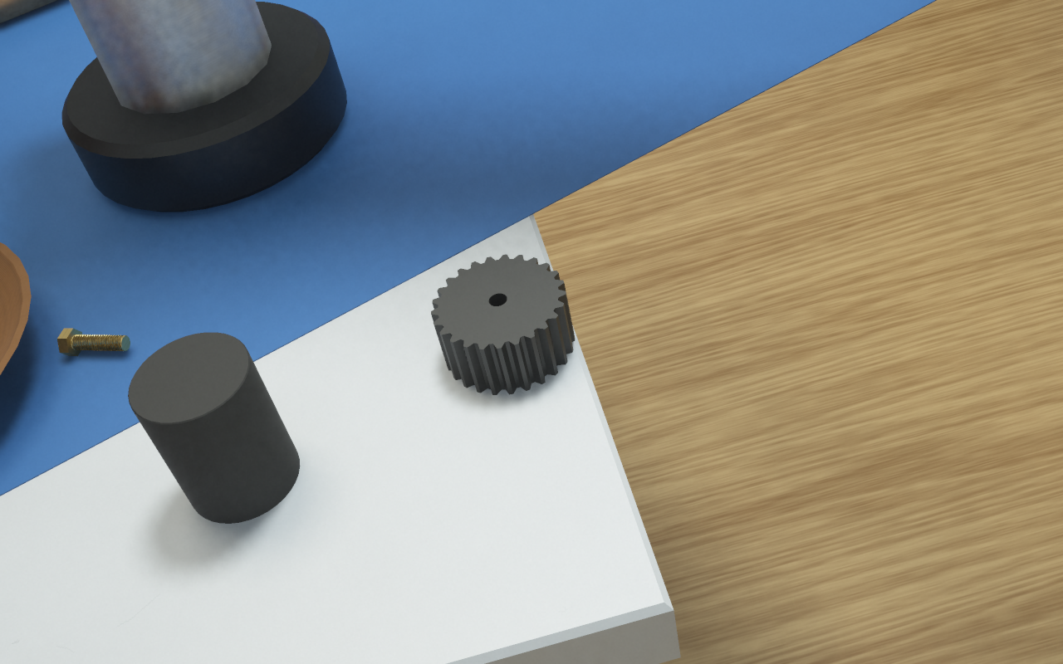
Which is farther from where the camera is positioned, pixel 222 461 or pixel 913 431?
pixel 913 431

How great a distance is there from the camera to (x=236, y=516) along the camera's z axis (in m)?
0.348

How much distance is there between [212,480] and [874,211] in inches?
46.41

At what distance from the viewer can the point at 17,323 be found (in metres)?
0.402

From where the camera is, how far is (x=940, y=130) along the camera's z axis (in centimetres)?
146.8

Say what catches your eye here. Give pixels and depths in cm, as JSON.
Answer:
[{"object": "bolt", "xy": [80, 342], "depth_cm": 41.5}]

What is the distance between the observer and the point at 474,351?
36.1 cm

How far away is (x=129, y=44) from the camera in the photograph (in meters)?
0.444

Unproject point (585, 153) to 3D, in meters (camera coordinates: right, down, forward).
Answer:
(0.022, -0.072, 0.457)

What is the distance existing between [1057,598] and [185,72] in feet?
2.846

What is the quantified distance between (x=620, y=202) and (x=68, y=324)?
1093 millimetres

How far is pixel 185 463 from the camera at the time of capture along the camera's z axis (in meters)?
0.331

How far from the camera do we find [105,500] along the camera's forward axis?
1.203 feet

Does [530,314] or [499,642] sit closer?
[499,642]

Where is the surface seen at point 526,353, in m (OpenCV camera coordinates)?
(-0.002, 0.007, 0.362)

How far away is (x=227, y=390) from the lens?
323 millimetres

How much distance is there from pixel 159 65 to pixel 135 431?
0.154m

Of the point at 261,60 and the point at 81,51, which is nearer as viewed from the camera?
the point at 261,60
